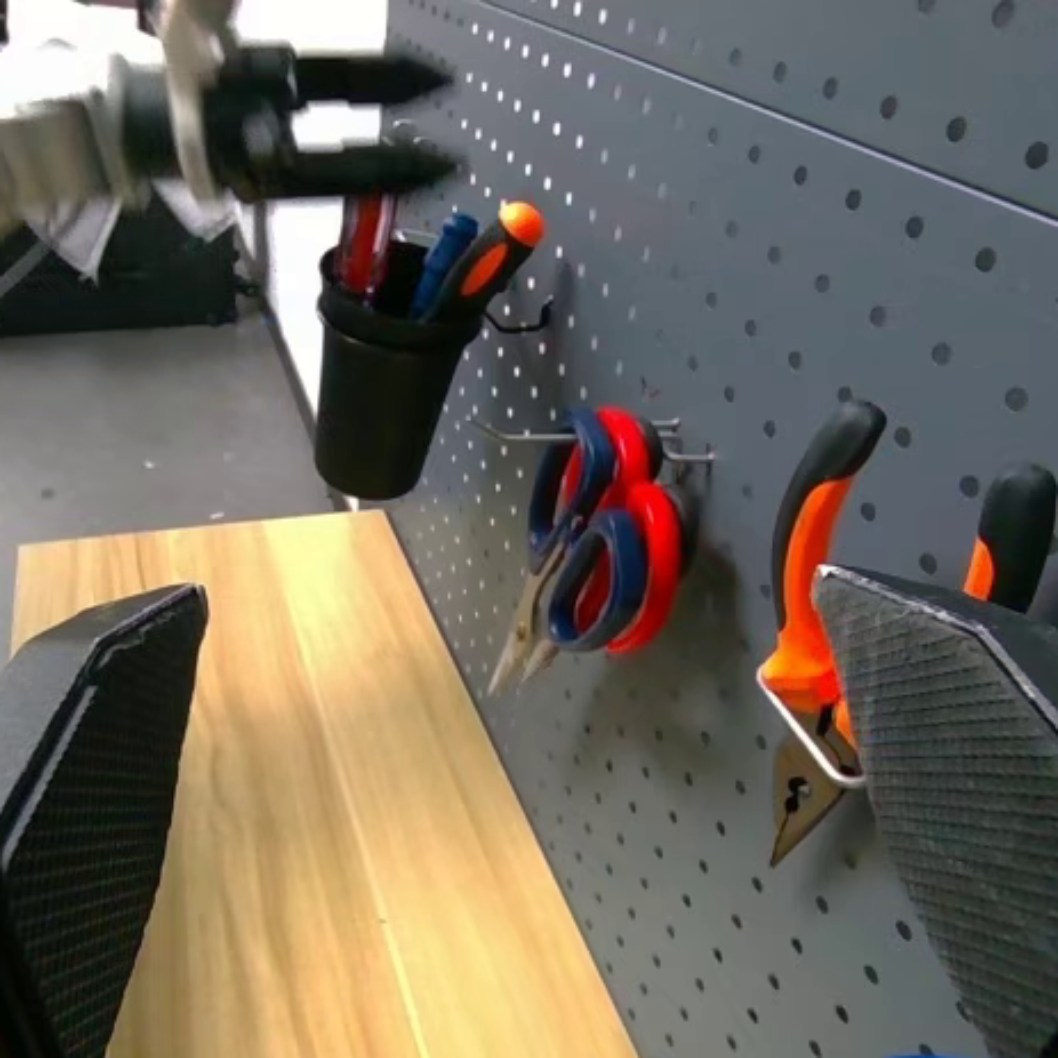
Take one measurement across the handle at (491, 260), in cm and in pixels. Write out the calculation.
True size ~ 6.4 cm
Edges: (441, 321), (534, 209)
Size in the image = sqrt((534 - 441)**2 + (321 - 209)**2) = 146 px
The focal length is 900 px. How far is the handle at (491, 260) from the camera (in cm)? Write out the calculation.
Depth = focal length * true size / size in the image = 900 * 6.4 / 146 = 39.5 cm
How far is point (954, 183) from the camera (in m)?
0.214
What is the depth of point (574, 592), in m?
0.342
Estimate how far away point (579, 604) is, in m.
0.346
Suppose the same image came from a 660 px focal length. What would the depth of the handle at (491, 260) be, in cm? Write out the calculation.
Depth = focal length * true size / size in the image = 660 * 6.4 / 146 = 28.9 cm
